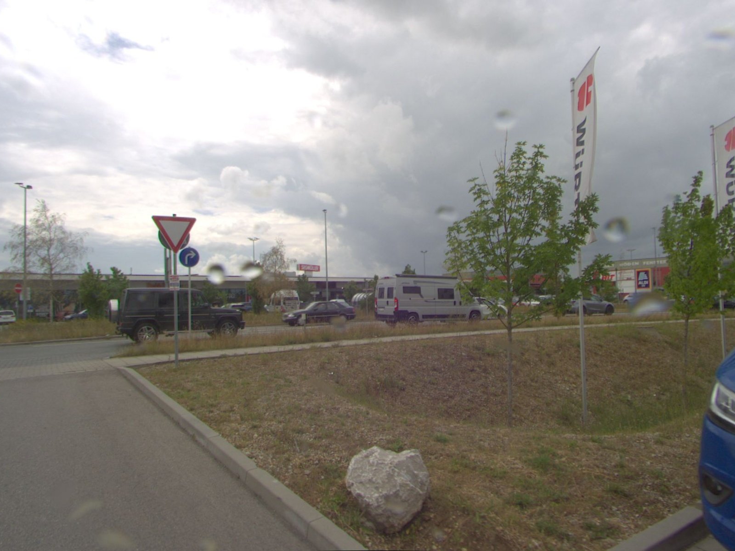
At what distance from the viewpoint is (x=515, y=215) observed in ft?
26.7

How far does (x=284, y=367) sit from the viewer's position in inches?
357

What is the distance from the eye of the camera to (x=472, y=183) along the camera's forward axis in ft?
26.1

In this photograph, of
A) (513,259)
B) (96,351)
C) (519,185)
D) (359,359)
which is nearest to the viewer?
(519,185)

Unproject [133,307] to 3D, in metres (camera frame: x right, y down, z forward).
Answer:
(-8.11, 1.09, 15.73)

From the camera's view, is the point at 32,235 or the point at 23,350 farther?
the point at 32,235

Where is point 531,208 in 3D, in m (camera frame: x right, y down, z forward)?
(2.96, -1.16, 8.13)

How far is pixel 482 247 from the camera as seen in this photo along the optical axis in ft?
26.8

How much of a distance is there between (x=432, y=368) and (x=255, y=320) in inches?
802

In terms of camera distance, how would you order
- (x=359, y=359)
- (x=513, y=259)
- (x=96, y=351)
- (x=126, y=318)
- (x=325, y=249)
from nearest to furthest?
(x=513, y=259) → (x=359, y=359) → (x=96, y=351) → (x=126, y=318) → (x=325, y=249)

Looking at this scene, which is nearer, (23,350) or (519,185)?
(519,185)

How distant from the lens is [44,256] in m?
29.2

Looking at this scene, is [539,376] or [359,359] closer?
[359,359]

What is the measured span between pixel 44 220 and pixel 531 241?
106 feet

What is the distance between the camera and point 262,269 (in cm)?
3644

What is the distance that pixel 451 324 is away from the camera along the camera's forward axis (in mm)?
19821

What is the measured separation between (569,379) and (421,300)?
10293mm

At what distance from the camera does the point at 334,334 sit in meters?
14.8

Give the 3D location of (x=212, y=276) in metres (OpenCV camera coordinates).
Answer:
(-26.66, 0.22, 78.14)

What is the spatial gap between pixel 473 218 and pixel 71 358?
10915 mm

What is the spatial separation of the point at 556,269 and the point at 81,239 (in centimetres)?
3179

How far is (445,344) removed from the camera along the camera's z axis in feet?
39.9

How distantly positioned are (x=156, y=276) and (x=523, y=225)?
73.9 m
